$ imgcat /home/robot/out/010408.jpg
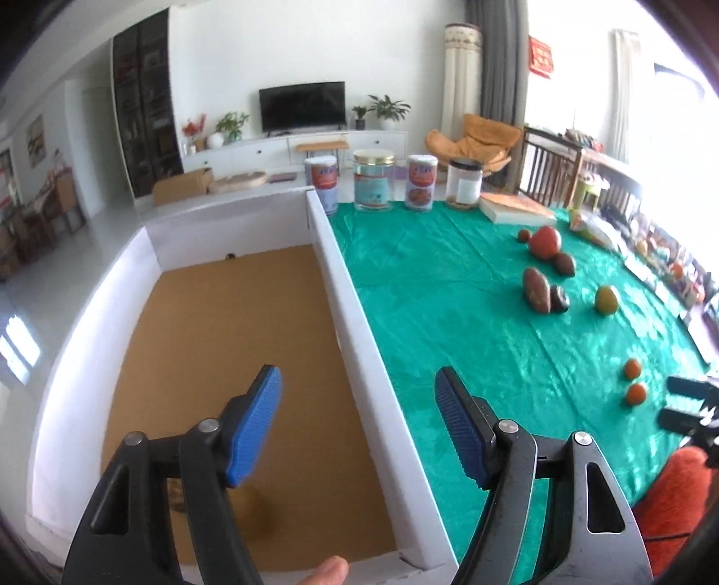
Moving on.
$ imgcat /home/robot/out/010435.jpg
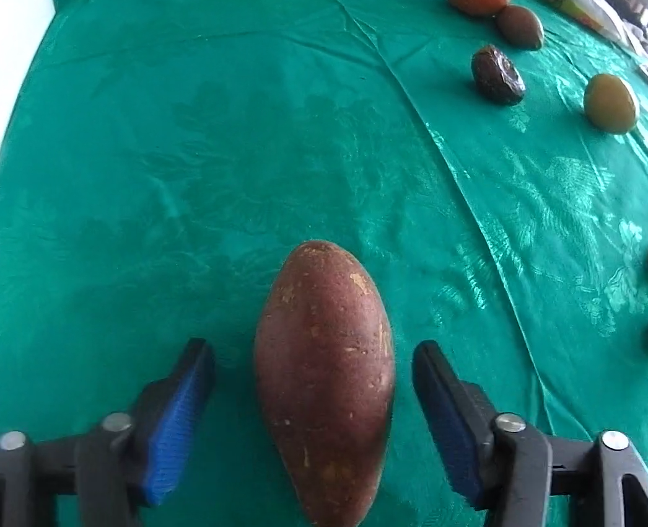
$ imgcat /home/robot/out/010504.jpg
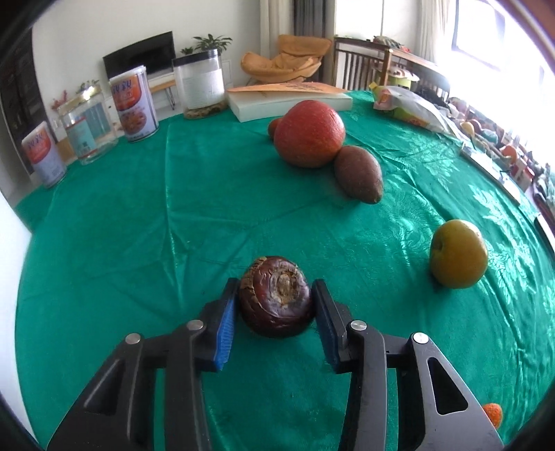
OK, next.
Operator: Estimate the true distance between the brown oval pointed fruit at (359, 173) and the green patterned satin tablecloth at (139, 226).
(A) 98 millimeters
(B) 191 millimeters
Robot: (B)
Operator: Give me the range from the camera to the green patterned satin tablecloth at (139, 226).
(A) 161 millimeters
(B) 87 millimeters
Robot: (A)
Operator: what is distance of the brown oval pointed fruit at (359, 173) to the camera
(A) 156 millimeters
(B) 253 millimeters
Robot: (A)
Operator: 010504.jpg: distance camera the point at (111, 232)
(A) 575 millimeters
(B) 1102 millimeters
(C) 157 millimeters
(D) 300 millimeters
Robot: (C)
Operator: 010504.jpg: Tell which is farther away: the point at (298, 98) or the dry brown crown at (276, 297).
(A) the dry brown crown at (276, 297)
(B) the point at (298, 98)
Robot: (B)
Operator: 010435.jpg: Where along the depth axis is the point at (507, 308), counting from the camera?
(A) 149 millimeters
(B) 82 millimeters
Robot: (A)
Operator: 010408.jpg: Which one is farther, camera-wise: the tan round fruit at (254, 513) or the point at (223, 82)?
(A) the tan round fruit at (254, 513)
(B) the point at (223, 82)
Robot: (B)
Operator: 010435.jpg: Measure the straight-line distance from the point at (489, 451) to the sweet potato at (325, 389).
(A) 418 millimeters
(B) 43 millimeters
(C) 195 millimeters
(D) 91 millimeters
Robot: (B)
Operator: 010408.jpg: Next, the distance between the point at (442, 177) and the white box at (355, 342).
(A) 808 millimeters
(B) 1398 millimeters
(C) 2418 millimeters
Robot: (C)
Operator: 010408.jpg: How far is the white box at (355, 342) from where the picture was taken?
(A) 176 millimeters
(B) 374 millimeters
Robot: (A)
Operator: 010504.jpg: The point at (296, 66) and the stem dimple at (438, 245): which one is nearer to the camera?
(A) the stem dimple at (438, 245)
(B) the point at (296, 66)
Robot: (A)
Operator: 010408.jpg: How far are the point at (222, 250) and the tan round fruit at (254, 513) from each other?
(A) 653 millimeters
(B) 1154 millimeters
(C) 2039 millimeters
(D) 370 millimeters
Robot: (D)
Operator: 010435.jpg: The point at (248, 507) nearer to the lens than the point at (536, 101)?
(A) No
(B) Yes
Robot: (B)
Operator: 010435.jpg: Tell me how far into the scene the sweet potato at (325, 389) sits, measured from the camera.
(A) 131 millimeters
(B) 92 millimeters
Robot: (B)
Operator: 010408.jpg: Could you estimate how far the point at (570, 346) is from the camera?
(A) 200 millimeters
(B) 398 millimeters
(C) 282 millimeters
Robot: (C)
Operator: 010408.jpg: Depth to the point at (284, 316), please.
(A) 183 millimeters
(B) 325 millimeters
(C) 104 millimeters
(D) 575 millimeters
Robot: (B)
